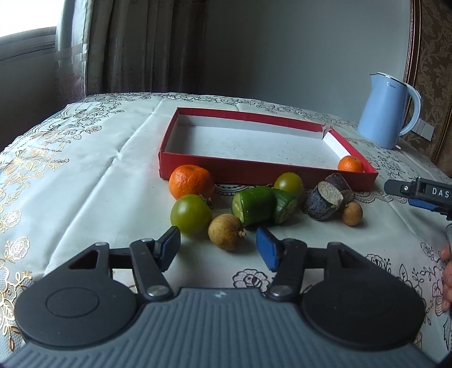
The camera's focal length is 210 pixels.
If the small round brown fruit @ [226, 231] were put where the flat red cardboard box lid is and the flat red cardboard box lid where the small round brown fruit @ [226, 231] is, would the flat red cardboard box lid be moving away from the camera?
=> No.
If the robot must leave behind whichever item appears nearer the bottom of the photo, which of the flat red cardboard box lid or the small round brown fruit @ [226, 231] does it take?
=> The flat red cardboard box lid.
